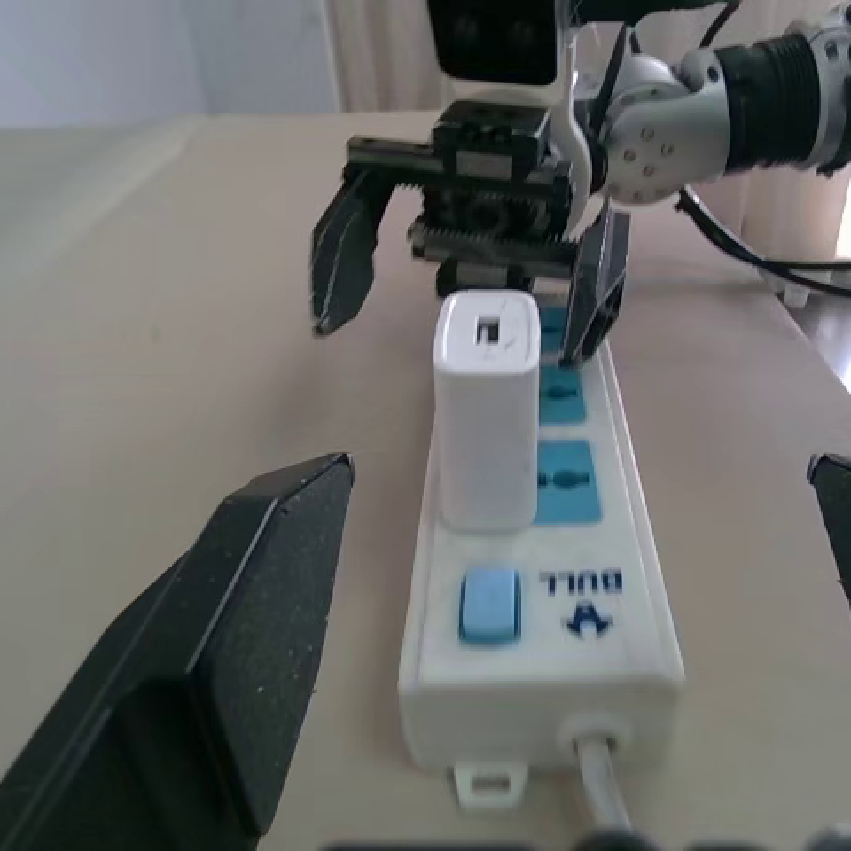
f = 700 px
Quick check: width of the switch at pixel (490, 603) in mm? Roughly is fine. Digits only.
13
